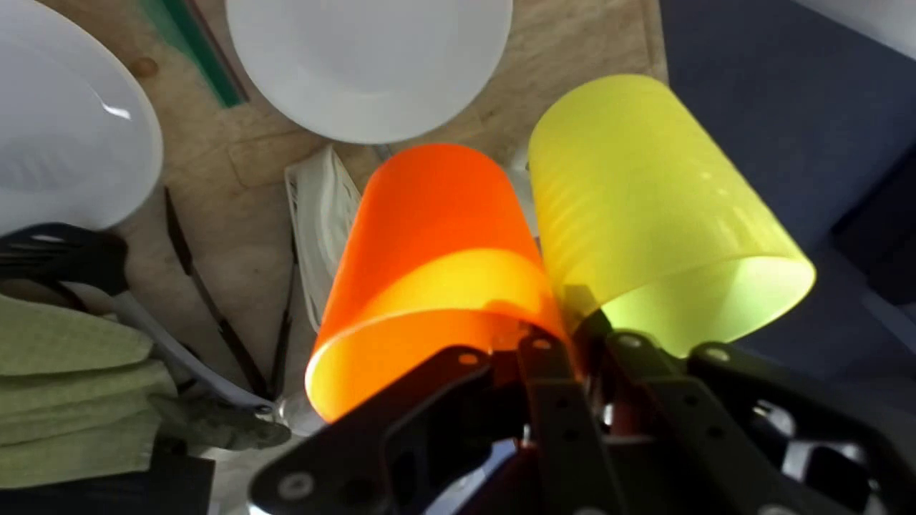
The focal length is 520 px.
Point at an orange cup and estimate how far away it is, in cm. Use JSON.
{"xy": [440, 281], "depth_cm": 14.1}
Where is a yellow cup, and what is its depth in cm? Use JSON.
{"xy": [673, 252], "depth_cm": 14.0}
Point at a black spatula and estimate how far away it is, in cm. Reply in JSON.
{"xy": [52, 251], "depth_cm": 35.5}
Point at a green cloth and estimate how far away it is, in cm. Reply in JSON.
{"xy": [81, 380], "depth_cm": 42.7}
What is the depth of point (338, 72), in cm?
35.1
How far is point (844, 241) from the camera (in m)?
2.428
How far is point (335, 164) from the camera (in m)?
0.380
